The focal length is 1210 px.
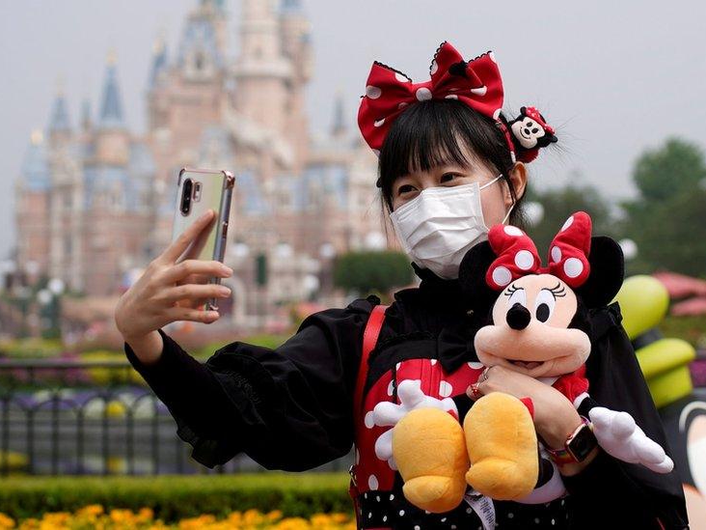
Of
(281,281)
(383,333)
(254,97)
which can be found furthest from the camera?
(254,97)

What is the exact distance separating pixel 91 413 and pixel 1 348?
15.0 metres

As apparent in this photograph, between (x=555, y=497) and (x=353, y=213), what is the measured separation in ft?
215

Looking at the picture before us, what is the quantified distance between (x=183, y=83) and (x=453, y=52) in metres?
71.0

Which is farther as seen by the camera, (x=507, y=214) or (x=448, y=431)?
(x=507, y=214)

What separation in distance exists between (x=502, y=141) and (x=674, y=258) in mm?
46570

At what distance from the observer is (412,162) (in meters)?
2.16

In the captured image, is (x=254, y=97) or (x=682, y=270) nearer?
(x=682, y=270)

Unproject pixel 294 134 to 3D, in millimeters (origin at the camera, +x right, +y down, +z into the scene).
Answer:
(-3608, -8054, 74634)

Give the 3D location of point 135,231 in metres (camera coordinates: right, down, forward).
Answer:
(-12.22, -1.90, 67.97)

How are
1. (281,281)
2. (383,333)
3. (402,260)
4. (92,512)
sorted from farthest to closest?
1. (281,281)
2. (402,260)
3. (92,512)
4. (383,333)

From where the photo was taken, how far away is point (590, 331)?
6.44ft

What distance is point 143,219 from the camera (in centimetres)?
6796

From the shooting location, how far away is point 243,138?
6918 cm

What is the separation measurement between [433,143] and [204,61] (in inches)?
2811

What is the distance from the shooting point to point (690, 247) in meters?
46.7

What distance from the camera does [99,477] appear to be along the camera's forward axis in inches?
269

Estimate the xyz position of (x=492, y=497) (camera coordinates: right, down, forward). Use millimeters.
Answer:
(211, 352, 1821)

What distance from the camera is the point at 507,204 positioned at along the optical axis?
223 centimetres

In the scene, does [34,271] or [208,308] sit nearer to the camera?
[208,308]

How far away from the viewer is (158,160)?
71453 mm

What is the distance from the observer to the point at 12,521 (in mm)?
5684

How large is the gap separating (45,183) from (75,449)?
208 feet
